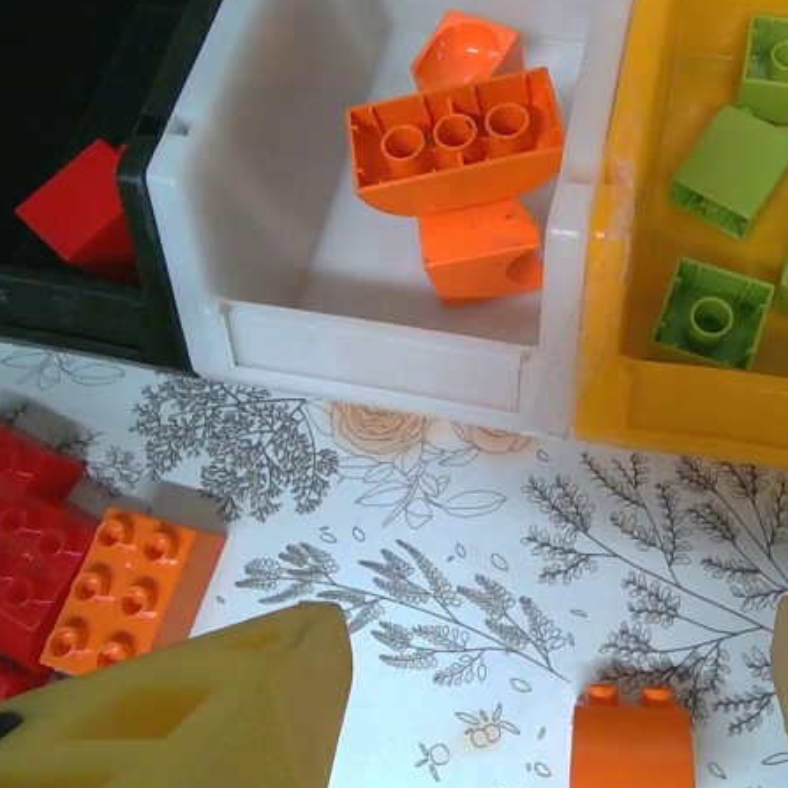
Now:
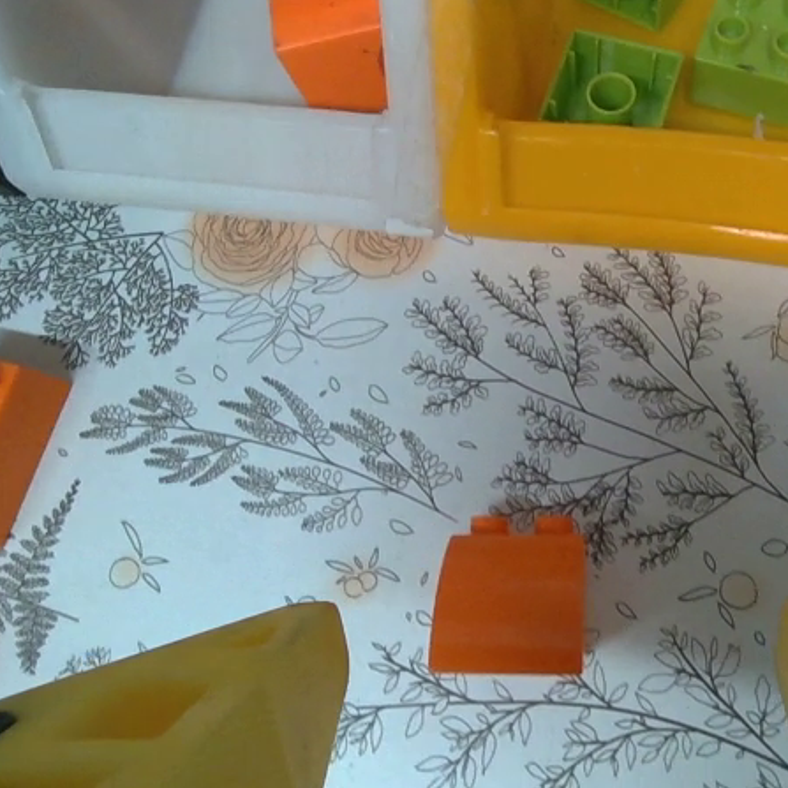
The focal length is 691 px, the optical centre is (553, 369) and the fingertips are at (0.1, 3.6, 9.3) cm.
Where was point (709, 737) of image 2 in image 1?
out of view
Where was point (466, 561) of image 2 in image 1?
[590, 729]
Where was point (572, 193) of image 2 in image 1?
[686, 421]
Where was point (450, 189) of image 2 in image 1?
[584, 413]
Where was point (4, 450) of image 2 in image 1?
[179, 603]
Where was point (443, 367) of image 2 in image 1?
[556, 540]
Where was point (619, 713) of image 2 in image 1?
out of view
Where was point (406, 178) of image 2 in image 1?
[546, 400]
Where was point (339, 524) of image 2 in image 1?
[466, 679]
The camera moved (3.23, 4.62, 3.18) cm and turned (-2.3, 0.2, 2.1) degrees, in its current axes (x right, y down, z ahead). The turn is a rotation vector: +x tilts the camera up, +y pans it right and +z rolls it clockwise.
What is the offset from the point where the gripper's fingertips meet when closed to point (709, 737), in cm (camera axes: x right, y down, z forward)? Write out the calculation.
Same point in image 1: out of view, so can't triangulate
Depth by eye ≈ 15.9 cm
Right of the camera = (x − centre x) × depth ÷ focal length = (709 − 553) × 15.9 ÷ 691 = 3.6 cm
Down from the camera = (y − centre y) × depth ÷ focal length = (737 − 369) × 15.9 ÷ 691 = 8.5 cm
Offset = (right, down, depth) − fingertips = (3.6, 8.5, 15.9) − (0.1, 3.6, 9.3) = (3.5, 4.9, 6.6) cm
Between the fingers? no
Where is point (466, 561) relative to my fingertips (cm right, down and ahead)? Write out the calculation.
Same point in image 1: (590, 729)
Lens distortion: small
Without the rotation = (590, 729) rotated by (2.3, -0.2, -2.1) degrees = (599, 693)
Disparity in x = 599 − 466 = 133 px
Pixels from centre = 599 − 553 = 46 px
Depth = (focal length × move right − pixels from centre × move ahead) ÷ disparity = (691 × 3.23 − 46 × 3.18) ÷ 133 = (2231.93 − 146.28) ÷ 133 = 2085.65 ÷ 133 = 15.7 cm
Right of the camera = (x − centre x) × depth ÷ focal length = (466 − 553) × 15.7 ÷ 691 = -2.0 cm
Down from the camera = (y − centre y) × depth ÷ focal length = (561 − 369) × 15.7 ÷ 691 = 4.4 cm
Offset = (right, down, depth) − fingertips = (-2.0, 4.4, 15.7) − (0.1, 3.6, 9.3) = (-2.1, 0.8, 6.4) cm
Between the fingers? no
